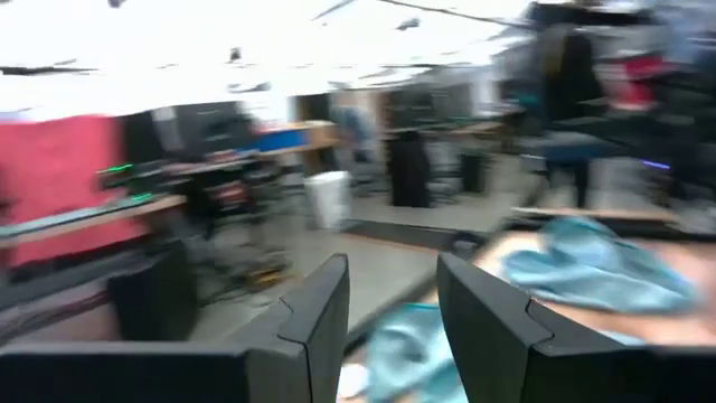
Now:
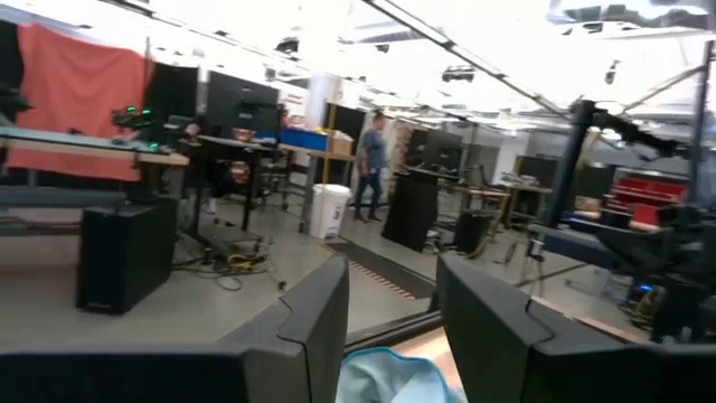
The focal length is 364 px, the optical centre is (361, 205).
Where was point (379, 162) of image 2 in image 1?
[361, 136]
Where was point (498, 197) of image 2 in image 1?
[490, 130]
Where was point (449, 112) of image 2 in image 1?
[416, 64]
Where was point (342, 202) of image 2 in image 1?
[342, 186]
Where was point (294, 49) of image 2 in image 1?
[239, 57]
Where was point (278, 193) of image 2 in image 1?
[276, 199]
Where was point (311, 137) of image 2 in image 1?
[289, 135]
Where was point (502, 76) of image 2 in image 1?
[451, 9]
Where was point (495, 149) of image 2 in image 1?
[471, 84]
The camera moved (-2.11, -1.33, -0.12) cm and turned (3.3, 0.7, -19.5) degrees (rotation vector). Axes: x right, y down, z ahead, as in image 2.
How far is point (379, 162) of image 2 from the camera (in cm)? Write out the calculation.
In image 1: (361, 136)
Lens distortion: small
Without the rotation = (361, 136) rotated by (-3.3, -0.7, 19.5) degrees = (376, 160)
Shift in x = 376 - 379 = -3 px, too small to triangulate
Depth by eye ≈ 502.8 cm
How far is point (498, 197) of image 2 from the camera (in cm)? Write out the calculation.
In image 1: (490, 130)
Lens distortion: small
Without the rotation = (490, 130) rotated by (-3.3, -0.7, 19.5) degrees = (498, 197)
Shift in x = 498 - 498 = 0 px, too small to triangulate
Depth by eye ≈ 517.2 cm
